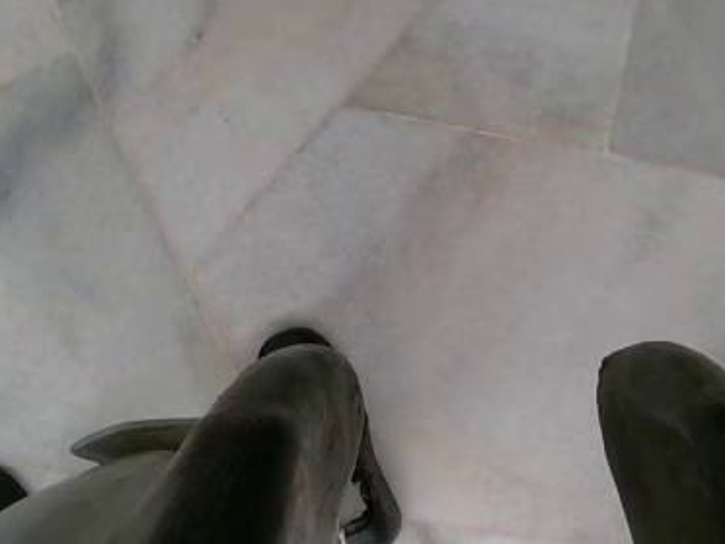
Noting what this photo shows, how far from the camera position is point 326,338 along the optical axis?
2.134 feet

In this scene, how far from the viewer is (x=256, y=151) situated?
0.653m

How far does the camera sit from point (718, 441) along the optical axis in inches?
2.61

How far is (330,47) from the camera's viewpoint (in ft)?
2.120

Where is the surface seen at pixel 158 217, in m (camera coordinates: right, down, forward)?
(-0.163, -0.043, 0.662)

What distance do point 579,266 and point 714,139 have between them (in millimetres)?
151

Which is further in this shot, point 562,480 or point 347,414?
point 562,480

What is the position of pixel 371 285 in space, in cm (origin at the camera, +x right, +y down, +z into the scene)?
(0.8, 1.2, 64.6)

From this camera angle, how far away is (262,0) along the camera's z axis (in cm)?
64.9

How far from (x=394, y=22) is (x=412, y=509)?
1.302 ft

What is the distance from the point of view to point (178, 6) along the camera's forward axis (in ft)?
2.151

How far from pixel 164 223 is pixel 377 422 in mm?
237

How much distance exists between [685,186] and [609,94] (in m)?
0.097

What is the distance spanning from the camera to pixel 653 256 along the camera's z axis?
626 millimetres

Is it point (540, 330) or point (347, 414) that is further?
point (540, 330)

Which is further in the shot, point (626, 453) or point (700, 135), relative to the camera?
point (700, 135)

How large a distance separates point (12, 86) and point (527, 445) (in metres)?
0.506

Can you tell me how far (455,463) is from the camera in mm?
640

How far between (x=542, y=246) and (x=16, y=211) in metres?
0.427

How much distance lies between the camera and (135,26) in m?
0.659

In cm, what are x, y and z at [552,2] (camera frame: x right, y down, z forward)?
(15.3, -21.5, 63.2)
